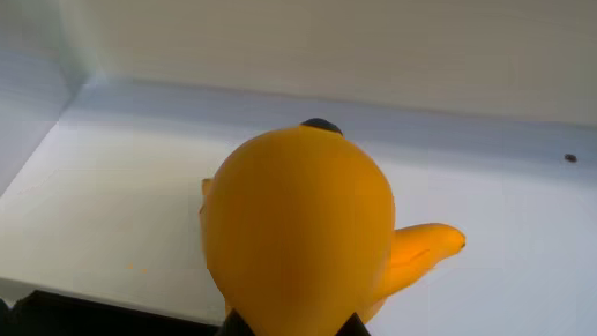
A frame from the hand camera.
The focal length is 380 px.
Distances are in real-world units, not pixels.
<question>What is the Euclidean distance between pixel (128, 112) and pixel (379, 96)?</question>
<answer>I get 214 millimetres.</answer>
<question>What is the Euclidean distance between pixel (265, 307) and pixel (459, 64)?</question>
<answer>I get 260 millimetres.</answer>
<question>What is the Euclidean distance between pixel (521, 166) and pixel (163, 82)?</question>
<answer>I get 304 millimetres.</answer>
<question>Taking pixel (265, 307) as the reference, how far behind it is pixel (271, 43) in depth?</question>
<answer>Close to 219 millimetres.</answer>
